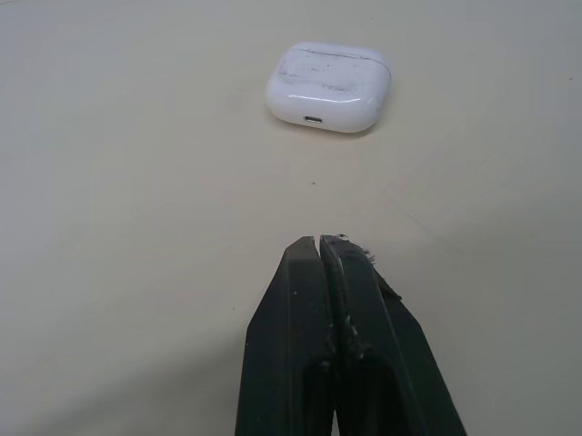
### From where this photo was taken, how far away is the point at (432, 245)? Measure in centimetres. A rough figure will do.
11 centimetres

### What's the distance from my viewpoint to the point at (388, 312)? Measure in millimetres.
65 millimetres

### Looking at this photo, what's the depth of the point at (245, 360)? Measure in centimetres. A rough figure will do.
6 centimetres

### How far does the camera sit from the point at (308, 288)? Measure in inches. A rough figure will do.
3 inches

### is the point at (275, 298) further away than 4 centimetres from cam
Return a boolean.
true

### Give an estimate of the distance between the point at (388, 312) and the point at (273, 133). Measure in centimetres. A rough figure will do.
10 centimetres

